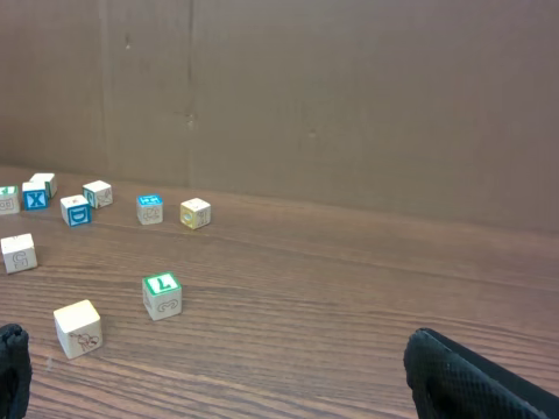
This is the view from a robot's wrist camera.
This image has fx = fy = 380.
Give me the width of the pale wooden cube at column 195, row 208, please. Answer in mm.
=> 40
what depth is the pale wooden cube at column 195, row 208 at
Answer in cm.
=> 50.8
